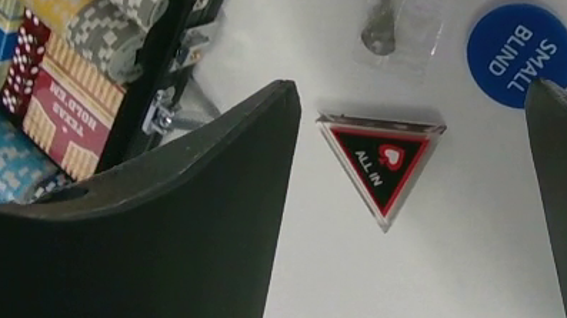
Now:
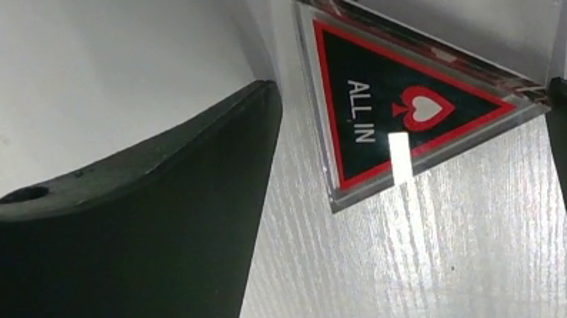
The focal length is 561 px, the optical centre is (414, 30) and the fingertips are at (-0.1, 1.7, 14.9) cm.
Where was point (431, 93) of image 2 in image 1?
[390, 146]
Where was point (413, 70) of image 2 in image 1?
[380, 137]
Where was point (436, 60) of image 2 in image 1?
[396, 130]
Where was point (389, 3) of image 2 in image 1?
[359, 110]
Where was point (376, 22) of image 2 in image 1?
[362, 120]
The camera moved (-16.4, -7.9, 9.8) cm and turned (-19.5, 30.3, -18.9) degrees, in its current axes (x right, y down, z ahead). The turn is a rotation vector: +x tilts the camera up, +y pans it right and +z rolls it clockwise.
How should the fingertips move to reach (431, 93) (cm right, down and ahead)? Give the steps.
In image 1: (390, 146)
Lens distortion: small
Corrected for the turn = (390, 146) rotated by (19.5, -30.3, 18.9) degrees = (46, -118)
Disparity in x = 46 - 431 = -385 px
Pixels from centre = 46 - 414 = -368 px
Depth = (focal length * move right - pixels from centre * move ahead) / disparity = (561 * (-16.4) - (-368) * 9.8) / (-385) = (-9200.4 - (-3606.4)) / (-385) = -5594 / (-385) = 14.5 cm
Right of the camera = (x - centre x) * depth / focal length = (431 - 414) * 14.5 / 561 = 0.4 cm
Down from the camera = (y - centre y) * depth / focal length = (93 - 30) * 14.5 / 561 = 1.6 cm
From the fingertips = (right, down, depth) - fingertips = (0.4, 1.6, 14.5) - (-0.1, 1.7, 14.9) = (0.5, -0.1, -0.4) cm
Between the fingers? yes
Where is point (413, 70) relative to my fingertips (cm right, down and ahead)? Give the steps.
In image 1: (380, 137)
Lens distortion: small
Corrected for the turn = (380, 137) rotated by (19.5, -30.3, 18.9) degrees = (35, -133)
Disparity in x = 35 - 413 = -378 px
Pixels from centre = 35 - 414 = -379 px
Depth = (focal length * move right - pixels from centre * move ahead) / disparity = (561 * (-16.4) - (-379) * 9.8) / (-378) = (-9200.4 - (-3714.2)) / (-378) = -5486.2 / (-378) = 14.5 cm
Right of the camera = (x - centre x) * depth / focal length = (413 - 414) * 14.5 / 561 = 0.0 cm
Down from the camera = (y - centre y) * depth / focal length = (70 - 30) * 14.5 / 561 = 1.0 cm
From the fingertips = (right, down, depth) - fingertips = (0.0, 1.0, 14.5) - (-0.1, 1.7, 14.9) = (0.1, -0.7, -0.4) cm
Between the fingers? yes
